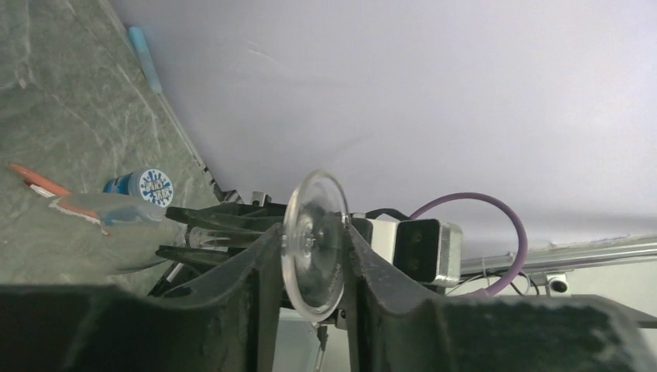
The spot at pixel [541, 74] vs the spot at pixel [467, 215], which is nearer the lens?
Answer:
the spot at pixel [541, 74]
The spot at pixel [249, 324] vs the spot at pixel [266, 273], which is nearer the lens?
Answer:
the spot at pixel [249, 324]
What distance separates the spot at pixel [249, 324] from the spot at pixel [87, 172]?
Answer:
~499 mm
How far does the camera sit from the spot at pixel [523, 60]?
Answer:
~510 mm
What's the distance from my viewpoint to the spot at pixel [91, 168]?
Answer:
~461 mm
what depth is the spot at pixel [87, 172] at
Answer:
~457 mm
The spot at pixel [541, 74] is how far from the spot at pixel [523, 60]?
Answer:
~37 mm
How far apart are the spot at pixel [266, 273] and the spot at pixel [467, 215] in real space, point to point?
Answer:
~650 mm
